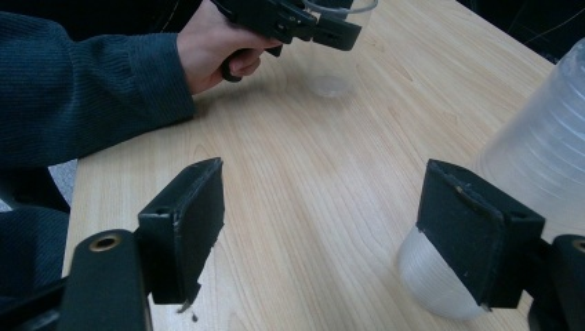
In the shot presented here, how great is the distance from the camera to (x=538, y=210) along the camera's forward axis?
12.1 cm

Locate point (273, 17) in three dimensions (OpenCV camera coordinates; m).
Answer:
(-0.015, -0.124, 0.251)

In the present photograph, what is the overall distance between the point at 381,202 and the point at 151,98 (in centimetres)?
24.6

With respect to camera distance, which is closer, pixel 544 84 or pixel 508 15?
pixel 544 84

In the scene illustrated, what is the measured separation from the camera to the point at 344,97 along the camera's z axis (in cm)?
36.8

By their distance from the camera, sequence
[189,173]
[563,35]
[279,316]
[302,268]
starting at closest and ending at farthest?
[189,173] → [279,316] → [302,268] → [563,35]

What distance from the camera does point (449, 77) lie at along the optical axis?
38.8 cm

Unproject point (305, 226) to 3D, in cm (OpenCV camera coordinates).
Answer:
(1.2, 5.4, 26.3)

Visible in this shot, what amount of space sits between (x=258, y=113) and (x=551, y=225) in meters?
0.285

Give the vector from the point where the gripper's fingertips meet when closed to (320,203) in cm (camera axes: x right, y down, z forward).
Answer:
(1.8, 2.9, 16.5)

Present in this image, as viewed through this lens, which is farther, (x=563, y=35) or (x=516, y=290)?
(x=563, y=35)

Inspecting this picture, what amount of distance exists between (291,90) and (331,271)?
0.229 m

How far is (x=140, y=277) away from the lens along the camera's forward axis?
5.6 centimetres

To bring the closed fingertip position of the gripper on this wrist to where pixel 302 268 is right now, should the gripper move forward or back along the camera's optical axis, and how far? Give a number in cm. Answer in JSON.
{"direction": "forward", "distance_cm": 12.9}

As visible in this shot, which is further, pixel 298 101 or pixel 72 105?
pixel 298 101

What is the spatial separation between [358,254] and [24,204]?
43.6 cm

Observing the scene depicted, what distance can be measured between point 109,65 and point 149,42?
0.142ft

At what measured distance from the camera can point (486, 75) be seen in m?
0.391

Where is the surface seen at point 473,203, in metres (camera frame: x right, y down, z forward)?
(0.046, 0.010, 0.076)

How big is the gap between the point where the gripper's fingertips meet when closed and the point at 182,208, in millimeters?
54

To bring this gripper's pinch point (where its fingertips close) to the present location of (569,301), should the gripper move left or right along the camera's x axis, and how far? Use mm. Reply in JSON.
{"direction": "right", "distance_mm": 43}

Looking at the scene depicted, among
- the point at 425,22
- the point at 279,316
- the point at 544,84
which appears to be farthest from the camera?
the point at 425,22

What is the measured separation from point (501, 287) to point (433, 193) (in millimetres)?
31

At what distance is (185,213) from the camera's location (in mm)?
71

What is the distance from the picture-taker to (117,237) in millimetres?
67

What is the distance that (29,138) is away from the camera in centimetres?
27.7

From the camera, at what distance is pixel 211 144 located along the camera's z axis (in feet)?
1.066
